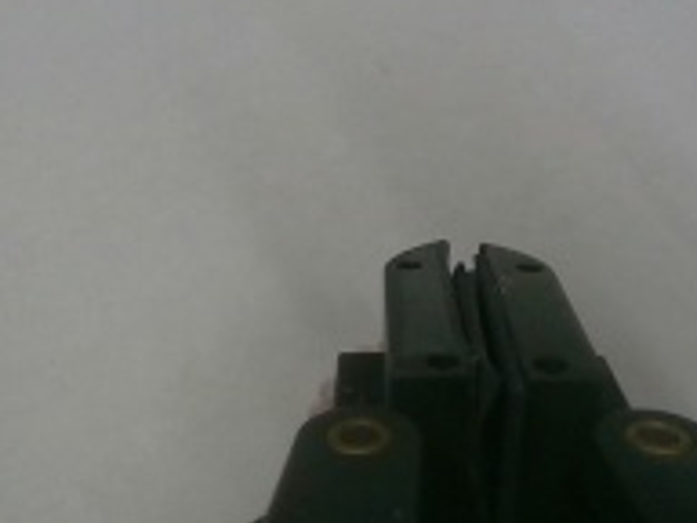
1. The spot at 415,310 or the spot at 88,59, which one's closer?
the spot at 415,310
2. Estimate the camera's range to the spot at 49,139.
145 mm
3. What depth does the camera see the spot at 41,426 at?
121 mm
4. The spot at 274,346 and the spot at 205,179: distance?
34 mm
